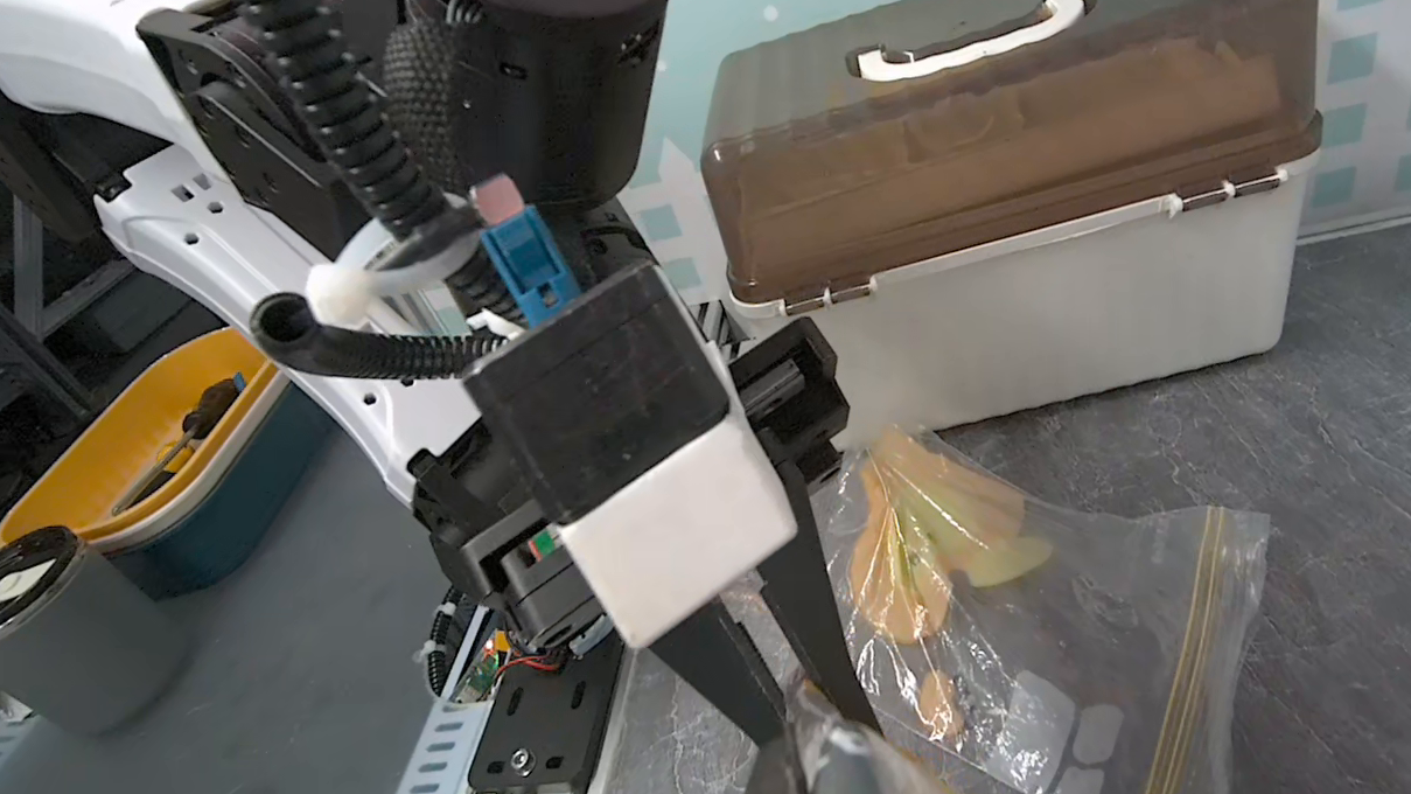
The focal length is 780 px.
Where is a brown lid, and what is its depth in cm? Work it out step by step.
Pixel: (1102, 77)
Edge pixels: (705, 183), (1315, 22)
Apparent size = √((1315 - 705)² + (183 - 22)²) = 631 px
True size ≈ 31.6 cm
Distance from the camera = focal length × true size / apparent size = 780 × 31.6 / 631 = 39.1 cm
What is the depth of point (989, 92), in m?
0.411
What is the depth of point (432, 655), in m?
0.499
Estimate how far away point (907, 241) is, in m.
0.437
